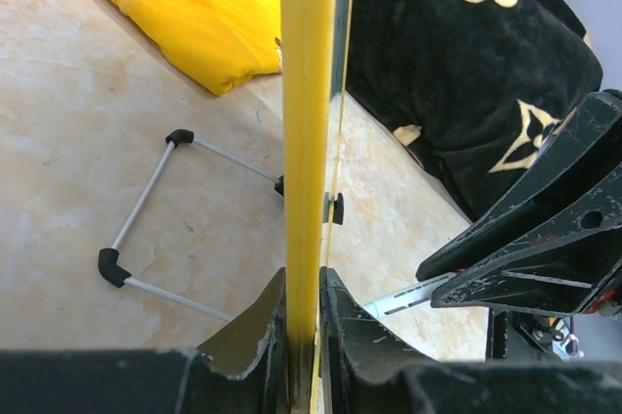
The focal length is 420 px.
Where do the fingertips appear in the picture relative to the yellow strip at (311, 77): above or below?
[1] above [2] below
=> [2] below
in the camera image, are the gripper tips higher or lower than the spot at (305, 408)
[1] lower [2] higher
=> [2] higher
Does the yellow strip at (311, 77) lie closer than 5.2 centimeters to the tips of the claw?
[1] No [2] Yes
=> [1] No
